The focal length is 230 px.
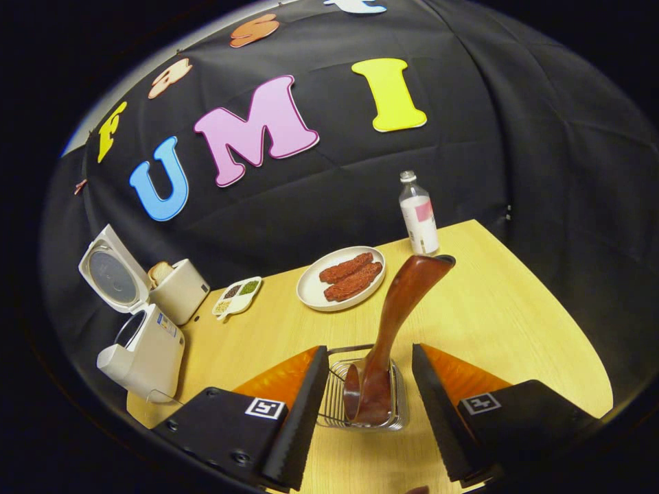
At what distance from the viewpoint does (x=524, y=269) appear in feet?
0.82

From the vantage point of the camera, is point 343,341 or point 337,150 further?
point 337,150

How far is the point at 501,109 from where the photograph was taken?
392 mm

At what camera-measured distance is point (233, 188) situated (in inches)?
24.51

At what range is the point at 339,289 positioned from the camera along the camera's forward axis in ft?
1.36

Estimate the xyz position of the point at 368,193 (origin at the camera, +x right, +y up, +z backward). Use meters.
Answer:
(0.107, 0.173, -0.603)

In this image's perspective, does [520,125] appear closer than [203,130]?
Yes

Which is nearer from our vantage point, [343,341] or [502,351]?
[502,351]

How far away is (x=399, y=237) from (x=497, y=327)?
0.48m

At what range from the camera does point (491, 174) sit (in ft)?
1.72

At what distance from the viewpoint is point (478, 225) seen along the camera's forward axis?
41.9 cm

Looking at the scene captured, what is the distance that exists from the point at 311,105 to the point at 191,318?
0.82m

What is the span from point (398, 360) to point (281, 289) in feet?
1.20

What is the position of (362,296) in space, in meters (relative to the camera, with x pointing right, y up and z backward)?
(0.056, -0.096, -0.368)

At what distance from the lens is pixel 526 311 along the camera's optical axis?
0.621 ft

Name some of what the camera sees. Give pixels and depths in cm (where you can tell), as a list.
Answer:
- white plate (340,278): 44.9 cm
- small bottle (418,215): 36.1 cm
- white toaster (178,291)
- wire chopstick holder (365,394)
- worktop (495,309): 22.4 cm

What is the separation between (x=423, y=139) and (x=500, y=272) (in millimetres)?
463

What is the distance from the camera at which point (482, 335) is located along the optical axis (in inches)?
8.00
